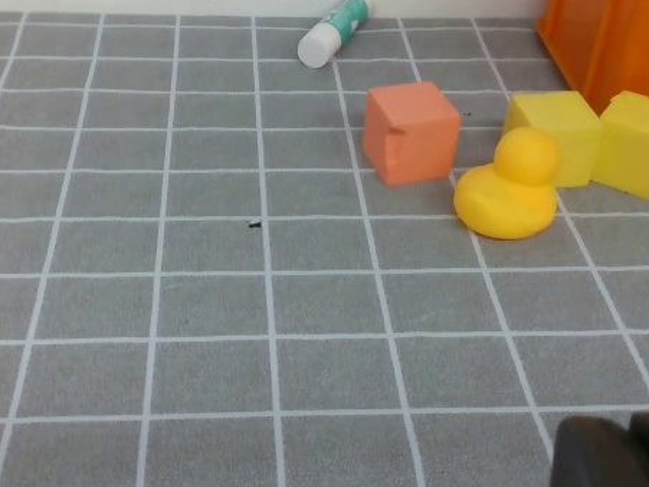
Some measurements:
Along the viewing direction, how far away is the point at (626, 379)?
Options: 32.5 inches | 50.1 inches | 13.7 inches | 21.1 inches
13.7 inches
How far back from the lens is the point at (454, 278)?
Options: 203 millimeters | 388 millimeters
388 millimeters
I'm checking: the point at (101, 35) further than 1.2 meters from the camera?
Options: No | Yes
No
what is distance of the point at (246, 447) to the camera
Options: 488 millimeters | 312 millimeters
312 millimeters
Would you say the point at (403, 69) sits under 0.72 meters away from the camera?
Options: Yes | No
Yes
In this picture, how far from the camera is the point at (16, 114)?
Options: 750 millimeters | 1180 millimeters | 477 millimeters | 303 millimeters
477 millimeters
